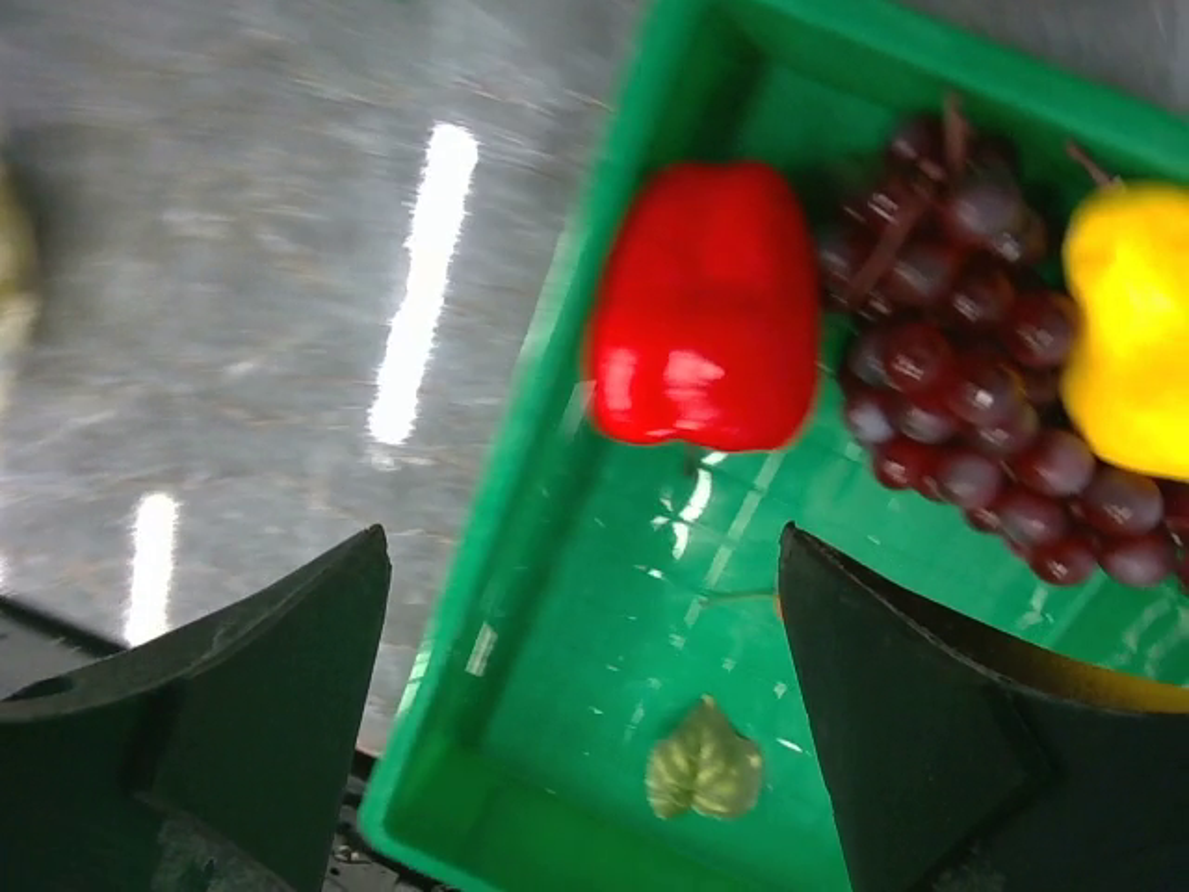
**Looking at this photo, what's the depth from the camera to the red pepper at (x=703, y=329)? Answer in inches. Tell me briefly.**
That's 8.2 in.

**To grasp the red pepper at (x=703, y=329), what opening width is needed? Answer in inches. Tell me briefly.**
I'd say 2.6 in.

